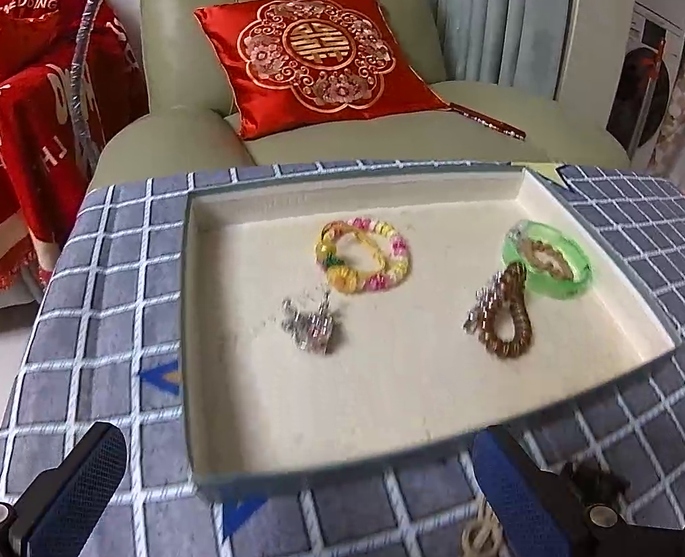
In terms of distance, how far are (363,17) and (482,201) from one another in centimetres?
66.7

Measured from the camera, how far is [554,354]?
0.756ft

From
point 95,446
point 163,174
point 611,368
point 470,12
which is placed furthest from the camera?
point 470,12

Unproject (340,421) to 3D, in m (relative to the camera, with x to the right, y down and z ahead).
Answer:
(0.000, 0.069, 0.192)

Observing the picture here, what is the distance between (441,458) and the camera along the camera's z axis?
17.9 centimetres

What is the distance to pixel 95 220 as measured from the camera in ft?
0.998

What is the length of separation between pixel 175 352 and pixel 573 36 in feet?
3.758

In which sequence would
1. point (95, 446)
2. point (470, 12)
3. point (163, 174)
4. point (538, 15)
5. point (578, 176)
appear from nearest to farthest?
point (95, 446) < point (578, 176) < point (163, 174) < point (538, 15) < point (470, 12)

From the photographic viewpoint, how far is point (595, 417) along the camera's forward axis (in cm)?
20.1

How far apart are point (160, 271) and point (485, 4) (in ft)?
3.678

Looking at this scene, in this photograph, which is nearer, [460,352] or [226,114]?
[460,352]

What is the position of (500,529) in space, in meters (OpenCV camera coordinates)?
(0.075, 0.111, 0.154)

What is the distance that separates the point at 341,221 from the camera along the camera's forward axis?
0.293 m

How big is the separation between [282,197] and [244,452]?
19.0 cm

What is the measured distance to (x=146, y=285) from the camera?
0.849 ft

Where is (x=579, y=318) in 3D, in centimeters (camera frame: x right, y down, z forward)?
(16.5, 2.5, 25.4)

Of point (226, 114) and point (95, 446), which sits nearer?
point (95, 446)

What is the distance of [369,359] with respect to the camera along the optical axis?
22.0cm

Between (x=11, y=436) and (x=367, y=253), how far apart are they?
25.3cm

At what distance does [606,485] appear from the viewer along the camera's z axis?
162mm

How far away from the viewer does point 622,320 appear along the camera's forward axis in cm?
25.3

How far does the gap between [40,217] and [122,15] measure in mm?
920

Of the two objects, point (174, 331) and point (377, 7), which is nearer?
point (174, 331)
